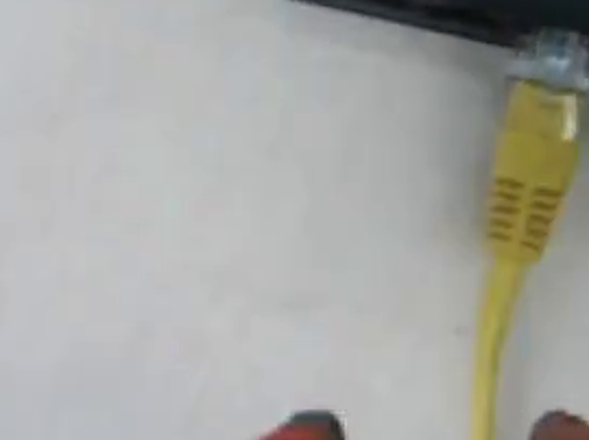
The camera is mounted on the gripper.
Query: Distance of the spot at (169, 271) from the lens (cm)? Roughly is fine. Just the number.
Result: 17
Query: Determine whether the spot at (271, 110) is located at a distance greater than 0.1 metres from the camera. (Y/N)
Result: Y.
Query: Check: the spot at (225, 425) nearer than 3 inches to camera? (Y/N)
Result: N.
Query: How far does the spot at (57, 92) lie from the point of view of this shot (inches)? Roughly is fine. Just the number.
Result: 7
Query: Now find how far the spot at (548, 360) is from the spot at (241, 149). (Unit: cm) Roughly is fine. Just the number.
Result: 6
